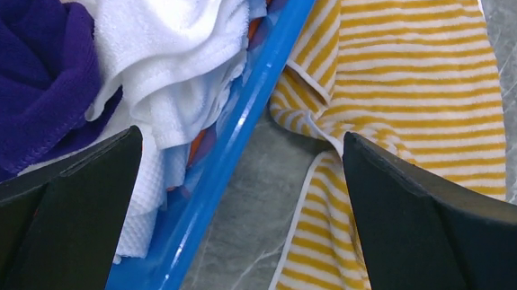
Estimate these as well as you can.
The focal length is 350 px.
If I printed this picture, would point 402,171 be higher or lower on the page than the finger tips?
In the picture, point 402,171 appears lower than the finger tips.
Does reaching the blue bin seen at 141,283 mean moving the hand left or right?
Should be left.
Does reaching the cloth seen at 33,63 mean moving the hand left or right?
Should be left.
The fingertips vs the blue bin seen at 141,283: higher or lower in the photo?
The fingertips are higher in the photo.
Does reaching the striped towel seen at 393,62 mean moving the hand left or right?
Should be right.
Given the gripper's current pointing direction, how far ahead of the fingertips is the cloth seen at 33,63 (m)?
The cloth seen at 33,63: 0.043 meters.
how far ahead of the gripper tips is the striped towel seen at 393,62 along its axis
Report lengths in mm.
203 millimeters more.
